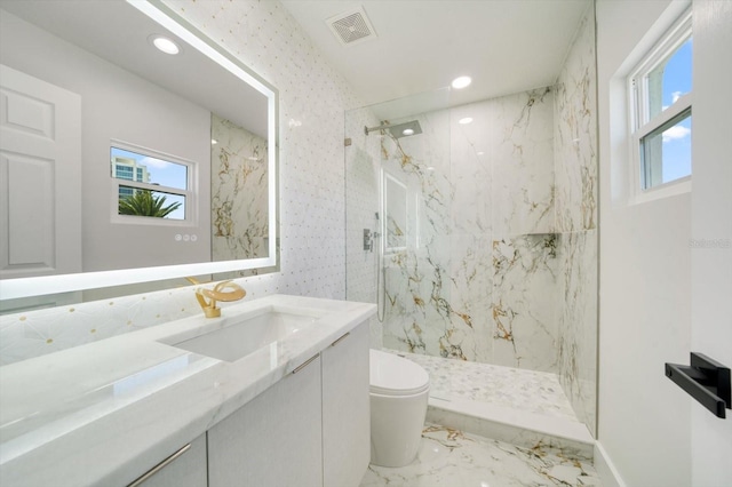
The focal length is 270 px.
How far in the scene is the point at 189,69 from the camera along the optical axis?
3.41 feet

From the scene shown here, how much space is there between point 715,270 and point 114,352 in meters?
1.39

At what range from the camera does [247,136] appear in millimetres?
1276

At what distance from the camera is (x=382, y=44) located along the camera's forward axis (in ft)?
5.88

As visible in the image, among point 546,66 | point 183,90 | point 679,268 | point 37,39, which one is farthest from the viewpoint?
point 546,66

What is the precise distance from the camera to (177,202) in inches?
39.4

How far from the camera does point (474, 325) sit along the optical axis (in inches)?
101

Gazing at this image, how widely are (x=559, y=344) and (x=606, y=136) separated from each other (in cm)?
168

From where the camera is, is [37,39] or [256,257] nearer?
[37,39]

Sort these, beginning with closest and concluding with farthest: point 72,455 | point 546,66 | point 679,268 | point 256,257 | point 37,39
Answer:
point 72,455
point 37,39
point 679,268
point 256,257
point 546,66

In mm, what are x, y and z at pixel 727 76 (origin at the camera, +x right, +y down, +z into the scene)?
(714, -330, 525)

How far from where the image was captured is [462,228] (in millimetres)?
2586

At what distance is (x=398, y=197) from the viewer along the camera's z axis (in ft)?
7.78

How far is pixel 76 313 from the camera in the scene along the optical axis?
74 centimetres

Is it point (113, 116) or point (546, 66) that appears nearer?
point (113, 116)

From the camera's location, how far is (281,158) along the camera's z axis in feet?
4.87

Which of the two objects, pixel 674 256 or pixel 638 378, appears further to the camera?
pixel 638 378

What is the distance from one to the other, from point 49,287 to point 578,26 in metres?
2.80

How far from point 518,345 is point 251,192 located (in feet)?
8.36

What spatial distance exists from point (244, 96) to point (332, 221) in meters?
0.95

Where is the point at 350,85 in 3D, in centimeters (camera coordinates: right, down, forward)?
(-13, -134, 226)

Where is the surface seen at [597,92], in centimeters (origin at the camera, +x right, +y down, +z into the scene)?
(125, -82, 143)

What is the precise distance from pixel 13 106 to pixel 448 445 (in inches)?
89.6
